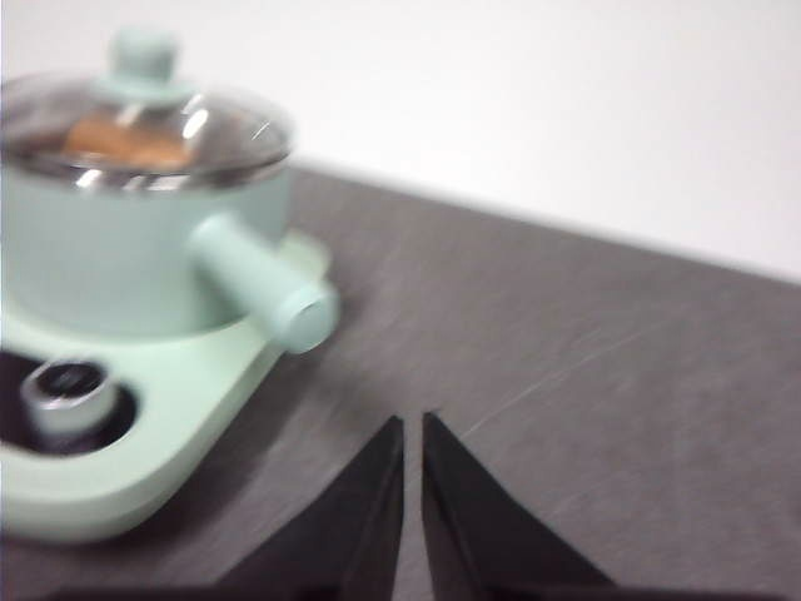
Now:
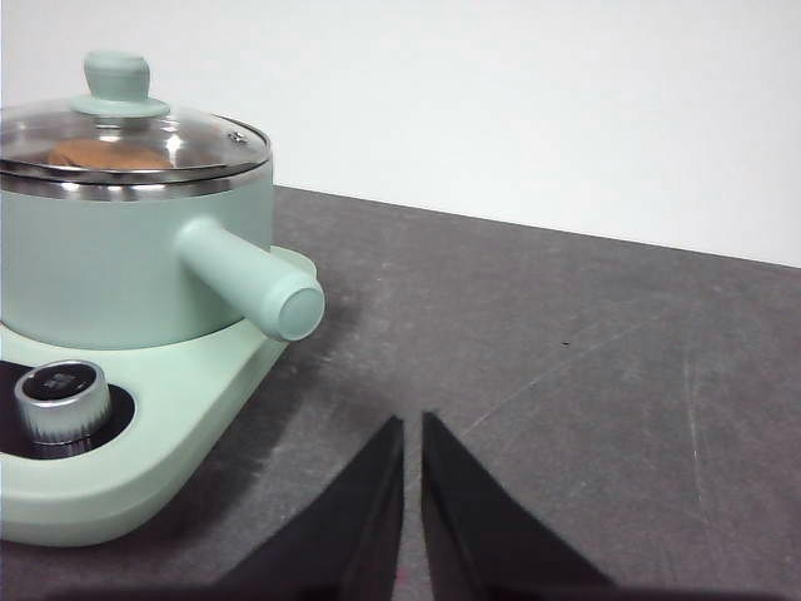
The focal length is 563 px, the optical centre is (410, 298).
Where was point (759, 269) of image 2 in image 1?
[761, 281]
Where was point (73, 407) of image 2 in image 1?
[78, 409]
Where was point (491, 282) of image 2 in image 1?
[495, 278]
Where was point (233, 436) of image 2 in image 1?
[233, 429]
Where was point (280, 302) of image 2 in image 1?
[292, 314]
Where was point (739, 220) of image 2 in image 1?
[747, 230]
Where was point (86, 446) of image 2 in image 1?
[90, 445]
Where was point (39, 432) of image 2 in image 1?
[43, 432]
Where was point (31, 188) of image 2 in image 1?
[46, 181]
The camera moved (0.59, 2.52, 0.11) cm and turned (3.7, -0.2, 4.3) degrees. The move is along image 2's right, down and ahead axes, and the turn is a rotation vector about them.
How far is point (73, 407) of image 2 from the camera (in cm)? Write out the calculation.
Same point in image 1: (78, 409)
Lens distortion: small
Corrected for the turn = (78, 409) rotated by (-3.7, 0.2, -4.3) degrees = (86, 472)
Parallax in y = 472 − 407 = 65 px
Pixels from centre = 472 − 298 = 174 px
Depth = (focal length × move down − pixels from centre × move ahead) ÷ parallax = (563 × 2.52 − 174 × 0.11) ÷ 65 = (1418.76 − 19.14) ÷ 65 = 1399.62 ÷ 65 = 21.5 cm
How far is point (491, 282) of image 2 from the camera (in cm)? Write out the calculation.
Same point in image 1: (495, 278)
Lens distortion: small
Corrected for the turn = (495, 278) rotated by (-3.7, 0.2, -4.3) degrees = (497, 308)
Parallax in y = 308 − 282 = 26 px
Pixels from centre = 308 − 298 = 10 px
Depth = (focal length × move down − pixels from centre × move ahead) ÷ parallax = (563 × 2.52 − 10 × 0.11) ÷ 26 = (1418.76 − 1.1) ÷ 26 = 1417.66 ÷ 26 = 54.5 cm
